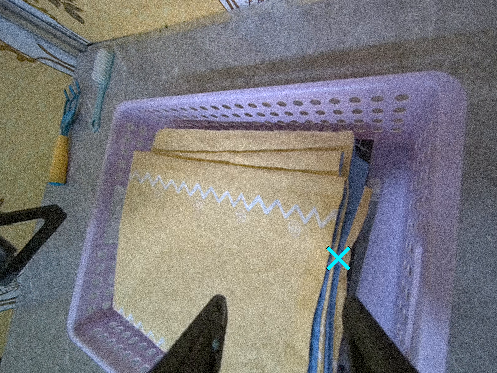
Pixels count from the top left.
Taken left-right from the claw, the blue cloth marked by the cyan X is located 41 mm right.
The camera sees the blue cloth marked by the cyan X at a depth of 144 mm.
